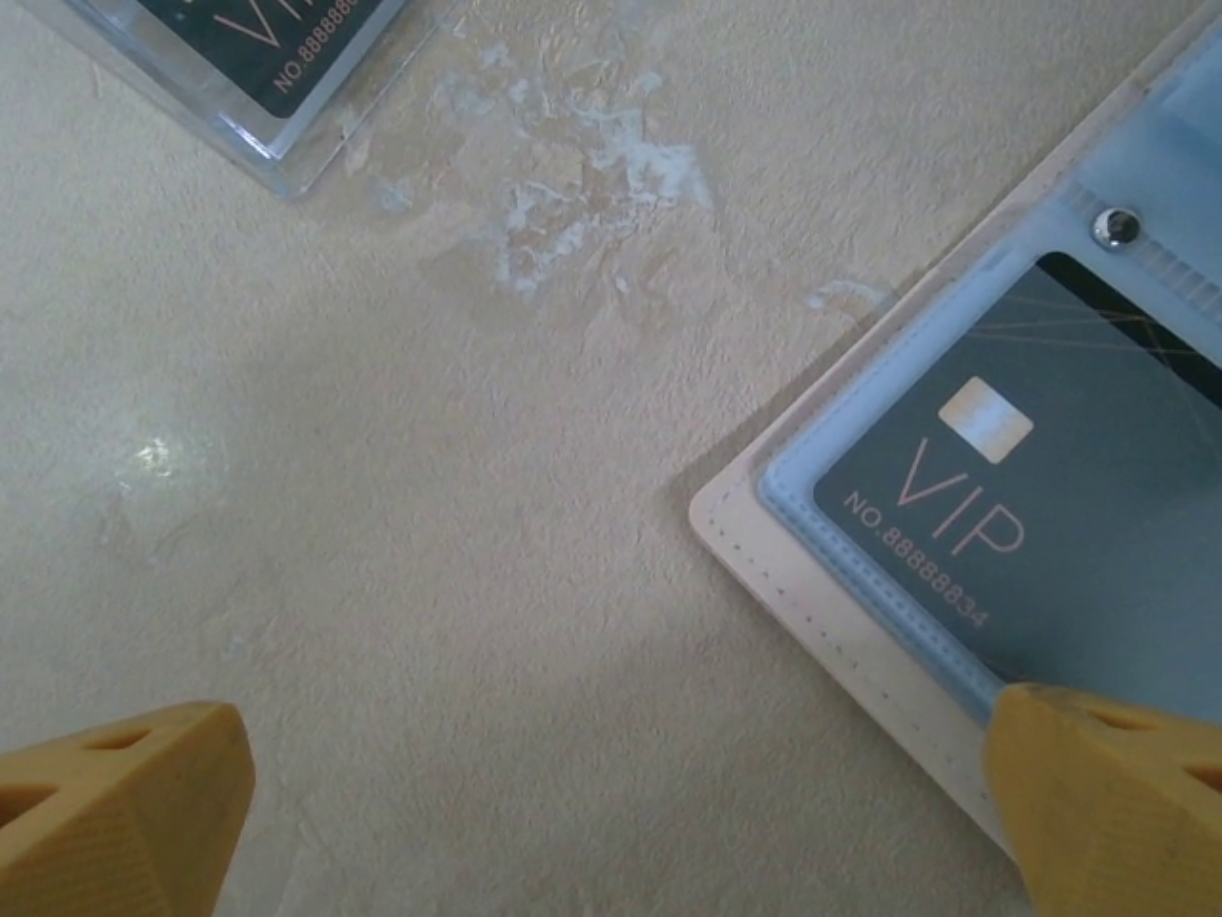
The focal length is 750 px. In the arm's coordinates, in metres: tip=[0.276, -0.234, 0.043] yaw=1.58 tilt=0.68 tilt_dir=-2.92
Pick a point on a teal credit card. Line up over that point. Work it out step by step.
Teal credit card: at (1028, 497)
Going straight down, the gripper lands at: (637, 700)
Gap right in the image ≈ 0.058 m
Gap up in the image ≈ 0.030 m
Image right, in the arm's axes = (cos(yaw), sin(yaw)) = (cos(1.58), sin(1.58)) = (-0.009, 1.000)
Image up, in the arm's axes = (-sin(yaw), cos(yaw)) = (-1.000, -0.009)
Move = gap right × image right + gap up × image up = 0.058 × (-0.009, 1.000) + 0.030 × (-1.000, -0.009) = (-0.031, 0.058) m
Target = tip + move = (0.276, -0.234) + (-0.031, 0.058) = (0.245, -0.176) m
Length of the move = √((-0.031)² + 0.058²) = 0.066 m
Already lined up (within 0.02 m)? 0.066 ≥ 0.02, so no
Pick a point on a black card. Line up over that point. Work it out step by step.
Black card: at (273, 46)
Going straight down, the gripper lands at: (637, 700)
Gap right in the image ≈ -0.063 m
Gap up in the image ≈ 0.114 m
Image right, in the arm's axes = (cos(yaw), sin(yaw)) = (cos(1.58), sin(1.58)) = (-0.009, 1.000)
Image up, in the arm's axes = (-sin(yaw), cos(yaw)) = (-1.000, -0.009)
Move = gap right × image right + gap up × image up = -0.063 × (-0.009, 1.000) + 0.114 × (-1.000, -0.009) = (-0.113, -0.064) m
Target = tip + move = (0.276, -0.234) + (-0.113, -0.064) = (0.163, -0.298) m
Length of the move = √((-0.113)² + (-0.064)²) = 0.130 m
Already lined up (within 0.02 m)? 0.130 ≥ 0.02, so no
